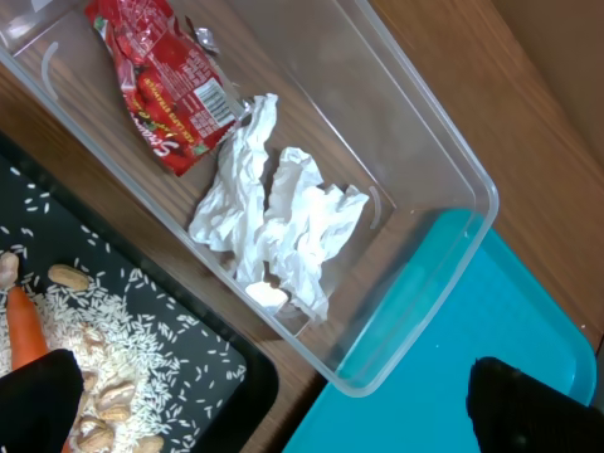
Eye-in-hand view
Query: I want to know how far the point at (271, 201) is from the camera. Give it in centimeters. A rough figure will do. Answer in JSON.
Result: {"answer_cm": 32}
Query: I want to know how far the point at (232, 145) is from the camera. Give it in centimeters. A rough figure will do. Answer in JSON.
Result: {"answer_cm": 30}
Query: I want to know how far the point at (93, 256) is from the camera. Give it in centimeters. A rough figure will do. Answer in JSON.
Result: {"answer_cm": 27}
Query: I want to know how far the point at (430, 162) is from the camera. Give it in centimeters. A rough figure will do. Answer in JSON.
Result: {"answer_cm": 32}
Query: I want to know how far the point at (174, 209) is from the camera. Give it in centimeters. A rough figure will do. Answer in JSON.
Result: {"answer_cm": 30}
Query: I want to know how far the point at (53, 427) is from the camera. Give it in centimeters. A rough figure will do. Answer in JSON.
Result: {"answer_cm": 8}
